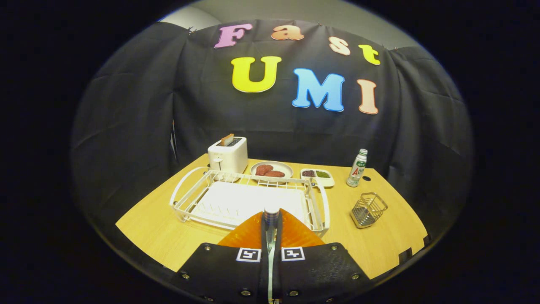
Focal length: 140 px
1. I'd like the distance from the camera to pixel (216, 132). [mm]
861
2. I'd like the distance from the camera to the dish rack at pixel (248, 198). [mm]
466
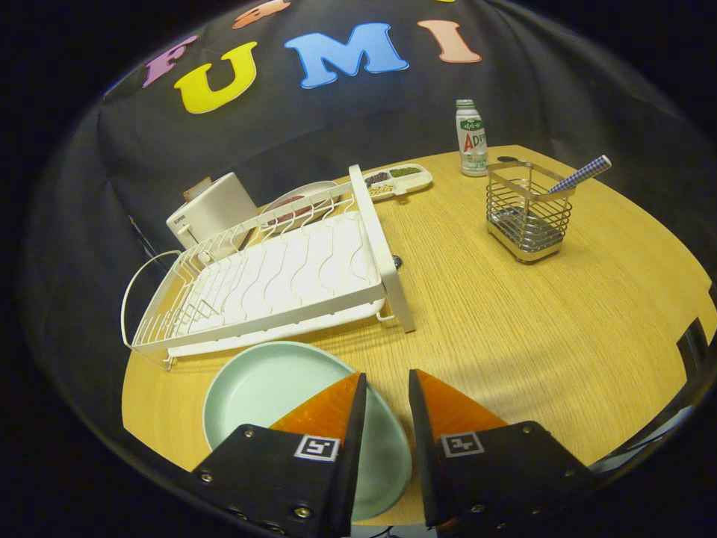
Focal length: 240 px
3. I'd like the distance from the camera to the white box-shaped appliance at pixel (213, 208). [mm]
426
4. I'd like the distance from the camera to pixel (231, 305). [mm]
333
